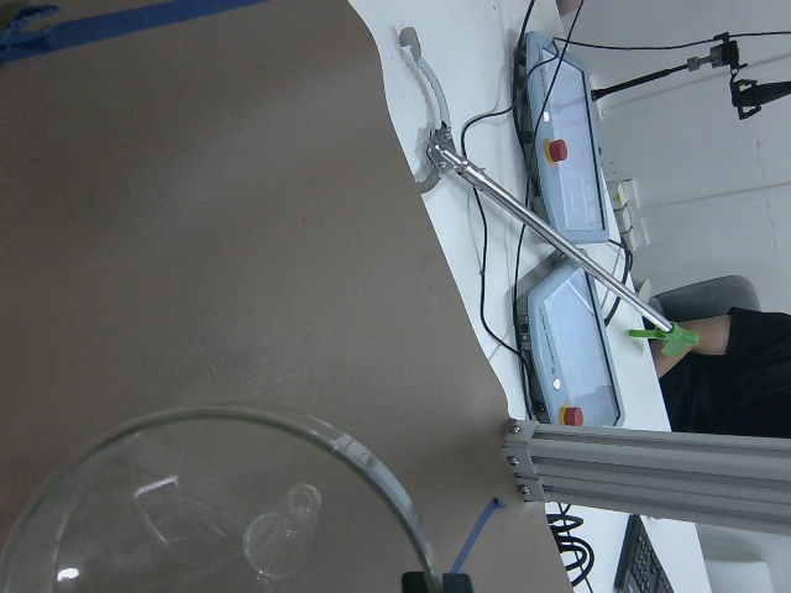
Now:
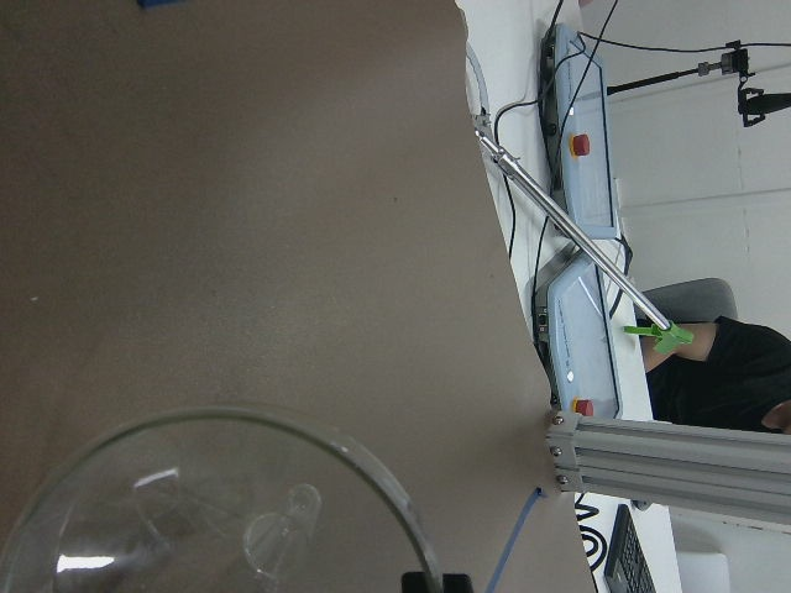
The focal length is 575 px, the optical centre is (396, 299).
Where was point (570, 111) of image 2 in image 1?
[543, 118]
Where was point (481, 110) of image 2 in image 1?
[441, 124]
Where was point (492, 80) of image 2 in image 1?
[455, 94]
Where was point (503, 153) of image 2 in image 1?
[467, 165]
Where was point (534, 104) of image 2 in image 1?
[507, 113]
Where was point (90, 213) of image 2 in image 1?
out of view
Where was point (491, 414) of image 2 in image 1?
[440, 426]
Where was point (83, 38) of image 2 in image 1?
out of view
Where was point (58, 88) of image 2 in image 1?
out of view
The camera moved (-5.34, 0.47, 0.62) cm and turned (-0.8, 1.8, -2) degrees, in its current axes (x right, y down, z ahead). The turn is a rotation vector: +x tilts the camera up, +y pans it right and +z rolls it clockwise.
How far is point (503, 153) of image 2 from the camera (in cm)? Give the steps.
Match in image 1: (467, 165)
Lens distortion: small
Without the rotation = (467, 165) rotated by (0.8, -1.8, 2) degrees = (454, 159)
Parallax in x = 454 - 503 = -49 px
Pixels from centre = 454 - 396 = 58 px
Depth = (focal length * move right - pixels from centre * move ahead) / parallax = (575 * (-5.34) - 58 * 0.62) / (-49) = (-3070.5 - 35.96) / (-49) = -3106.46 / (-49) = 63.4 cm
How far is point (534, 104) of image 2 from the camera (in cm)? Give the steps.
Match in image 1: (507, 113)
Lens distortion: small
Without the rotation = (507, 113) rotated by (0.8, -1.8, 2) degrees = (495, 109)
Parallax in x = 495 - 534 = -39 px
Pixels from centre = 495 - 396 = 99 px
Depth = (focal length * move right - pixels from centre * move ahead) / parallax = (575 * (-5.34) - 99 * 0.62) / (-39) = (-3070.5 - 61.38) / (-39) = -3131.88 / (-39) = 80.3 cm
